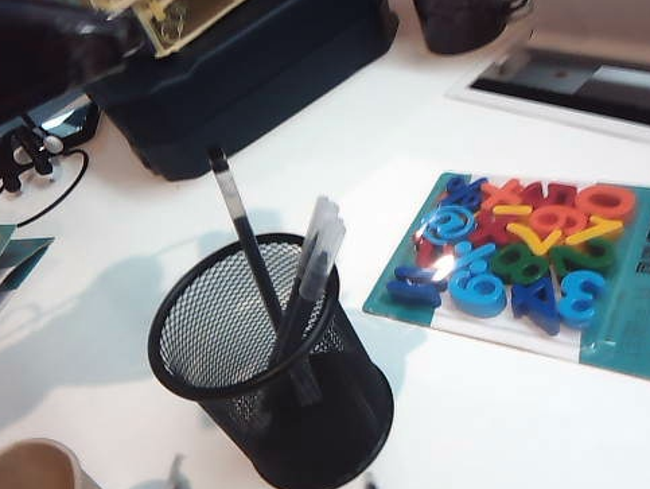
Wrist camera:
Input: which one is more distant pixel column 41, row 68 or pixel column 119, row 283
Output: Pixel column 119, row 283
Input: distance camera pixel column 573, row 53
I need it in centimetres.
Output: 49.0cm
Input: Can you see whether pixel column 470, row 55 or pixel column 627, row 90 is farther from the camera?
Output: Pixel column 470, row 55
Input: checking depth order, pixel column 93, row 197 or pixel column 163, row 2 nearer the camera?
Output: Pixel column 163, row 2
